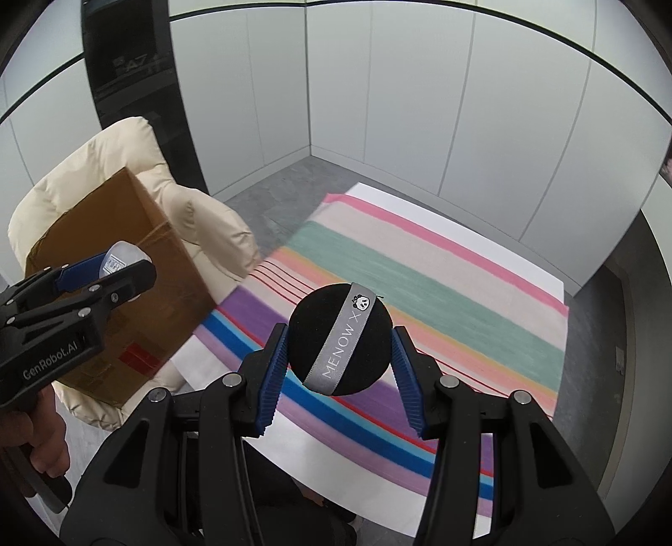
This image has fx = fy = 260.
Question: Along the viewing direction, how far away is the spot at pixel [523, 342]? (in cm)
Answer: approximately 33.0 centimetres

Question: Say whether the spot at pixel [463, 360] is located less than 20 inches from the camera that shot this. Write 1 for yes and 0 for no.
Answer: 1

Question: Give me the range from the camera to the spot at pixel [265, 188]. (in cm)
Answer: approximately 136.3 centimetres

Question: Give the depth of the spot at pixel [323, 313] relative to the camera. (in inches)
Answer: approximately 4.4 inches

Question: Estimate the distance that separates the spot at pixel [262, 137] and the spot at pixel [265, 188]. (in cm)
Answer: approximately 29.0 centimetres

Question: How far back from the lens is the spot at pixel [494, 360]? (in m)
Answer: approximately 0.316 metres

